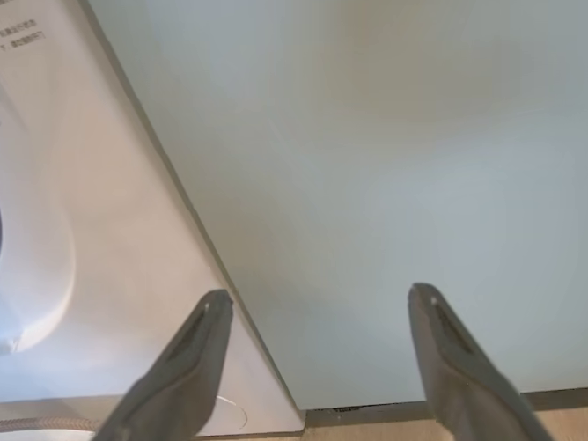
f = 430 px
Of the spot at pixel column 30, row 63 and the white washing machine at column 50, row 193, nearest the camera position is the spot at pixel column 30, row 63.
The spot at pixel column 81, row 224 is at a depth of 32.4 centimeters.
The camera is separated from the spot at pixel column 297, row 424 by 49.4 centimeters.
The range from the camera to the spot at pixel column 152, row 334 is 40.1 centimeters.
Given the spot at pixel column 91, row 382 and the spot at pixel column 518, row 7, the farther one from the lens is the spot at pixel column 91, row 382.
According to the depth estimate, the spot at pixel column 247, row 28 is 22.7 centimeters from the camera.
